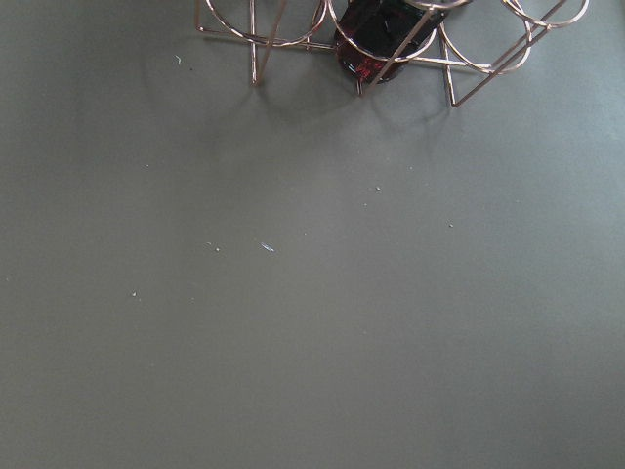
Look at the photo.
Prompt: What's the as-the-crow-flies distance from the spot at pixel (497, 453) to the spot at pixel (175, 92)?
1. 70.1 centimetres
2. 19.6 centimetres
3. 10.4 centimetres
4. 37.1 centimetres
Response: 4

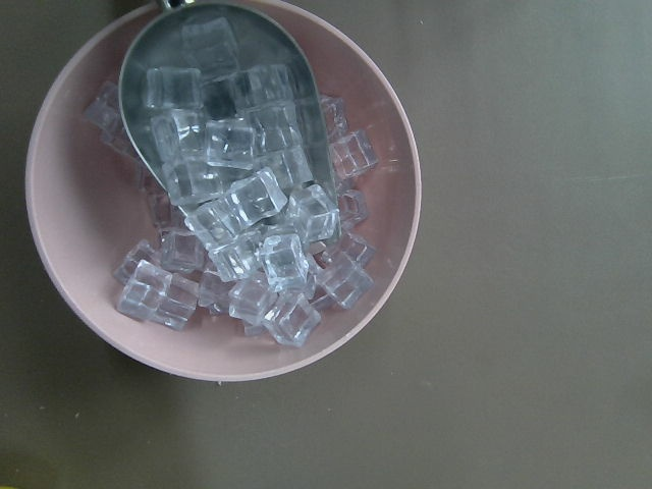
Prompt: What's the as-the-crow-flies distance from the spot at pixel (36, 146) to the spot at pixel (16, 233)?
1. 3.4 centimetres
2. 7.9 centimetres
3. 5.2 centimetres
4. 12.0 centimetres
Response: 4

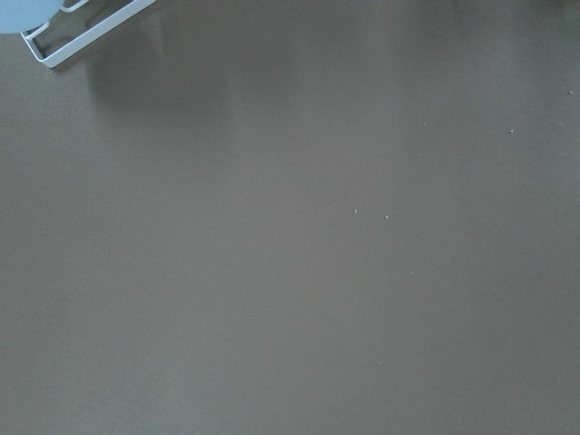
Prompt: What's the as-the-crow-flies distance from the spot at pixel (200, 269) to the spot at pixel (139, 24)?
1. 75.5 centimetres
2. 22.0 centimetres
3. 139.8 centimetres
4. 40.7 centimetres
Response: 2

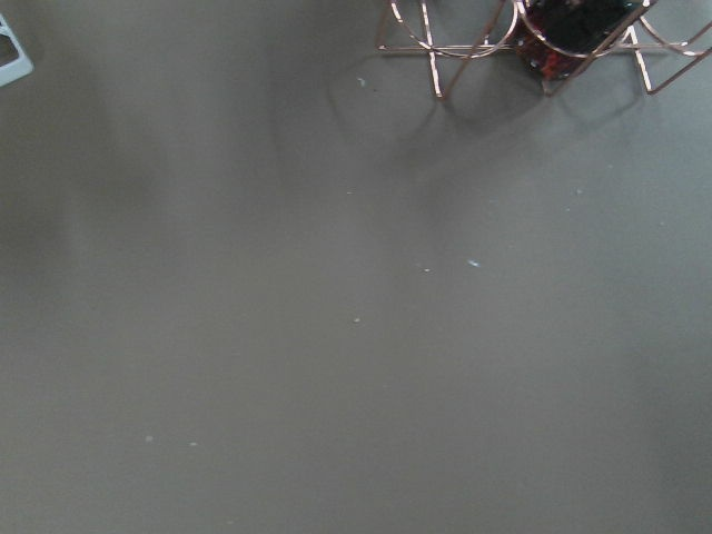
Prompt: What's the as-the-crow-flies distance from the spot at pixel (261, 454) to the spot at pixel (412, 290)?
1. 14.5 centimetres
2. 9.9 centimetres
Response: 1

